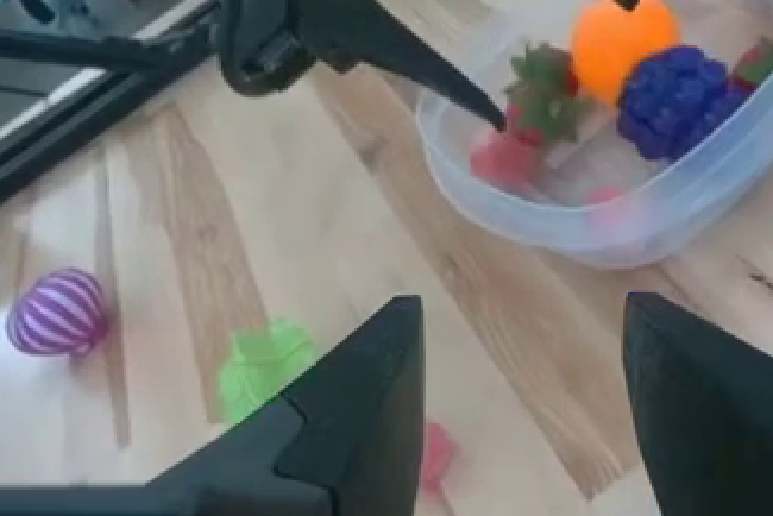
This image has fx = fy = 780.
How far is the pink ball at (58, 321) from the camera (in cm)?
45.3
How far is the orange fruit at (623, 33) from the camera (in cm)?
36.2
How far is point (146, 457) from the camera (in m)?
0.38
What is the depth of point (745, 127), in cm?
29.2
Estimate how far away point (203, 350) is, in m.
0.42
